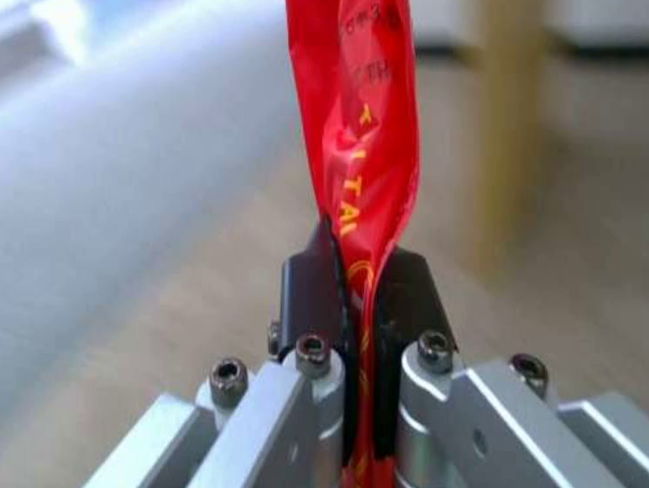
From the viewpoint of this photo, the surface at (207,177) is 105.8 cm away.
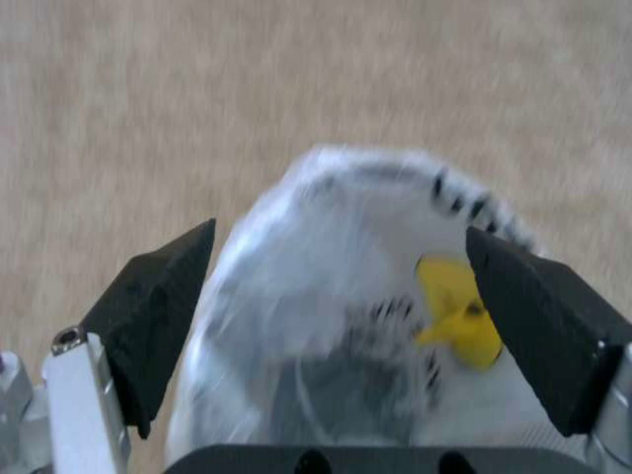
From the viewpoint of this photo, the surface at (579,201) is 55.0 cm away.
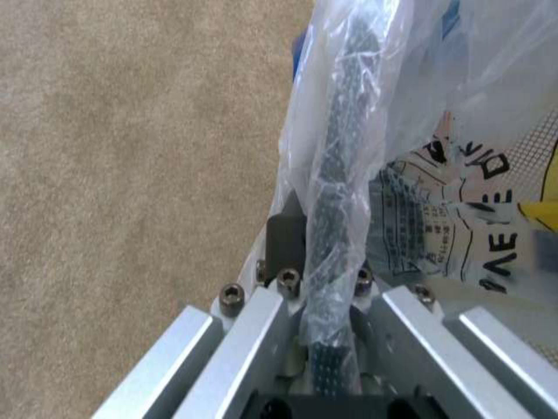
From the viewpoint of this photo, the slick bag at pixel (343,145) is 9.8 cm away.
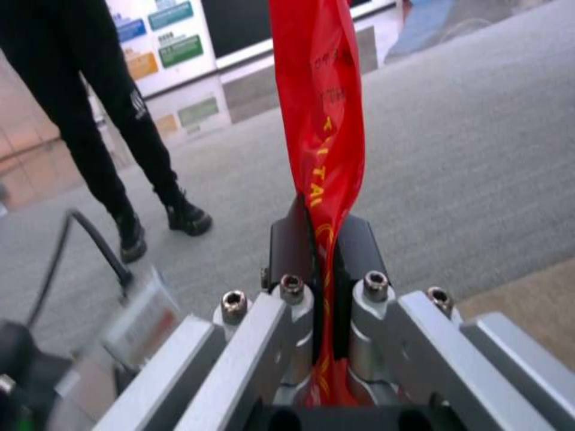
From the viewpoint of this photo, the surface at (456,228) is 80.5 cm away.
